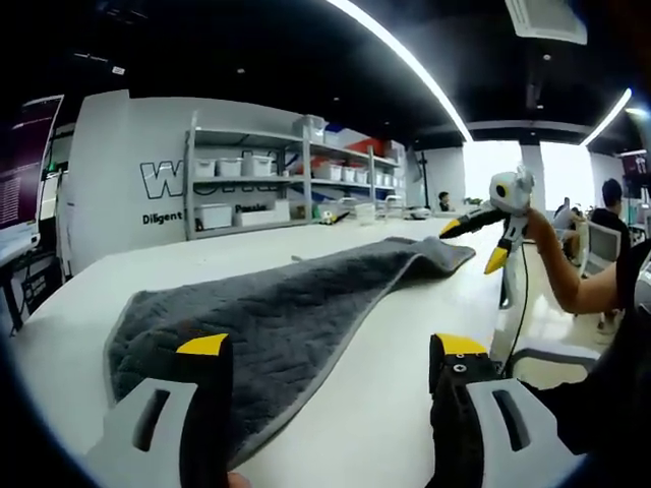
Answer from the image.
proximity winner point (315,331) vs point (500,140) = point (315,331)
sensor-to-point (467,144) distance = 488.6 centimeters
camera depth of point (315,278) = 24.8 centimeters
point (291,408) or point (153,184) farther away = point (153,184)
depth at point (494,309) = 19.0 centimeters
range point (494,309) to point (315,278) = 22.1 centimeters
